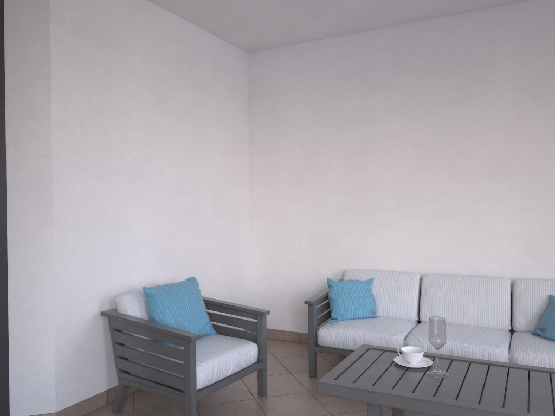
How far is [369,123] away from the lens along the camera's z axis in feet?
14.2

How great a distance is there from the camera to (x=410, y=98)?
4.16m

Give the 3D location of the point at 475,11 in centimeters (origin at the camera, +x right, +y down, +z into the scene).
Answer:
(161, -160, 391)

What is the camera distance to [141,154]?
140 inches

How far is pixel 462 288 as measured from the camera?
3.75 m

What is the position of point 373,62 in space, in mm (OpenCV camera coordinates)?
(857, -1304, 4308)

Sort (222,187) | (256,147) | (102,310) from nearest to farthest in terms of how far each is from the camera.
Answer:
(102,310), (222,187), (256,147)

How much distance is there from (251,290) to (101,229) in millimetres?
2051

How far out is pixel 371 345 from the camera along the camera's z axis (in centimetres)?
293

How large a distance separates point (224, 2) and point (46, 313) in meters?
2.55

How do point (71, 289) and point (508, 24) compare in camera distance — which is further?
point (508, 24)

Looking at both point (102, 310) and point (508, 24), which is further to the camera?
point (508, 24)

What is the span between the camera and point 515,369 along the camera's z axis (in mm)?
2495

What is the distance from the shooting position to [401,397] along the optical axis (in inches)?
84.7

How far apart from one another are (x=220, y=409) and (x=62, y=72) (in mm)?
2372

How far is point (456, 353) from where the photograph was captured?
3219mm

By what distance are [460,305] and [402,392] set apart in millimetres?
1731

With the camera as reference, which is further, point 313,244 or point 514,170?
point 313,244

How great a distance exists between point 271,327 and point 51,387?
2.33 metres

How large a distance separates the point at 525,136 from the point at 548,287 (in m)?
1.17

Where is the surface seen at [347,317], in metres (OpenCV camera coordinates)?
(0.56, 0.87, 3.83)

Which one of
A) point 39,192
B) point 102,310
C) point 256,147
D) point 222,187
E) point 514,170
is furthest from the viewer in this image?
point 256,147

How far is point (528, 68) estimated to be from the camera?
3.73 m
